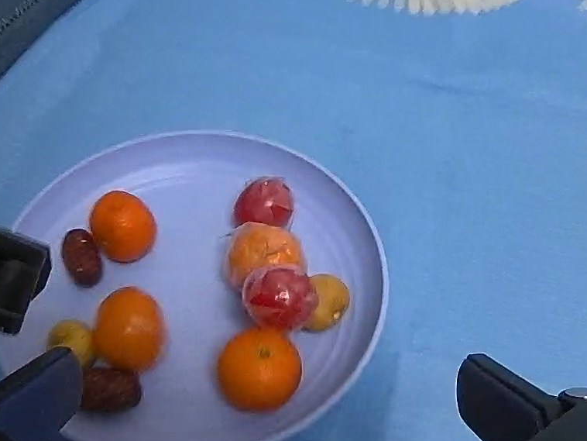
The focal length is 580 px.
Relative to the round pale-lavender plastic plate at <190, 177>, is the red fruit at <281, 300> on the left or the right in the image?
Right.
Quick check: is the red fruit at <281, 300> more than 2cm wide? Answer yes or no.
Yes.
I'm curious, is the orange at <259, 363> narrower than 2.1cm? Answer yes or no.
No.
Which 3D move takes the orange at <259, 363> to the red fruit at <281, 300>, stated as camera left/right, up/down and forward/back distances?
0.9cm to the right, 2.6cm up and 0.7cm forward.
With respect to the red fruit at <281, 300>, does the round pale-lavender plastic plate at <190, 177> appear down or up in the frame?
Up.
